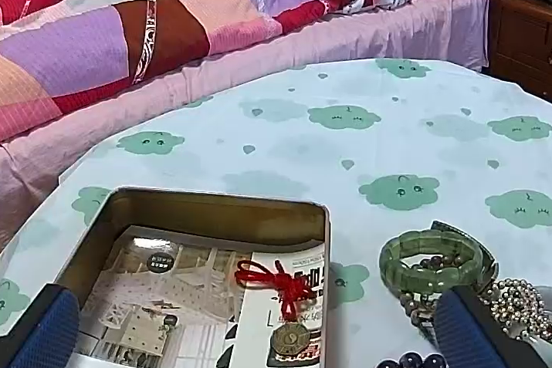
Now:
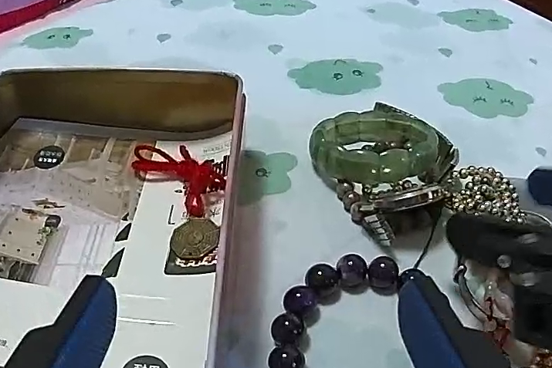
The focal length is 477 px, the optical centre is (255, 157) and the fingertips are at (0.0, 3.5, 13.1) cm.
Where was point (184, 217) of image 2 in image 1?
[281, 321]
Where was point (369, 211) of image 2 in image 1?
[425, 318]
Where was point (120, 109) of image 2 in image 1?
[218, 222]
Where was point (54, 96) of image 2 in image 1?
[162, 210]
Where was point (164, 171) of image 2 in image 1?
[262, 281]
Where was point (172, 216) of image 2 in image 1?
[270, 319]
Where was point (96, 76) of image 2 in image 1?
[201, 198]
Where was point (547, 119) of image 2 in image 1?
out of view
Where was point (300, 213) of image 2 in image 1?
[371, 317]
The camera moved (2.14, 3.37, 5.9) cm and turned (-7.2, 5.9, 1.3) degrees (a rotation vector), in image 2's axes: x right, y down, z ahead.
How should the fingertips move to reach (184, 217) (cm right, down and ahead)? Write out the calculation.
Same point in image 1: (281, 321)
Lens distortion: small
With the camera's turn undone = (281, 321) rotated by (7.2, -5.9, -1.3) degrees = (235, 256)
Shift in x = 235 − 184 = 51 px
Pixels from centre = 235 − 255 = -20 px
Depth = (focal length × move right − pixels from centre × move ahead) ÷ shift = (477 × 2.14 − (-20) × 5.9) ÷ 51 = (1020.78 − (-118)) ÷ 51 = 1138.78 ÷ 51 = 22.3 cm
Right of the camera = (x − centre x) × depth ÷ focal length = (184 − 255) × 22.3 ÷ 477 = -3.3 cm
Down from the camera = (y − centre y) × depth ÷ focal length = (217 − 157) × 22.3 ÷ 477 = 2.8 cm
From the fingertips = (right, down, depth) − fingertips = (-3.3, 2.8, 22.3) − (0.0, 3.5, 13.1) = (-3.3, -0.7, 9.2) cm
Between the fingers? no
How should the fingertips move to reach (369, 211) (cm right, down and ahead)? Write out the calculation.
Same point in image 1: (425, 318)
Lens distortion: too large to triangulate
Depth ≈ 21.1 cm
Right of the camera ≈ 5.2 cm
Down from the camera ≈ 2.5 cm
From the fingertips = (right, down, depth) − fingertips = (5.2, 2.5, 21.1) − (0.0, 3.5, 13.1) = (5.2, -1.0, 8.0) cm
Between the fingers? no
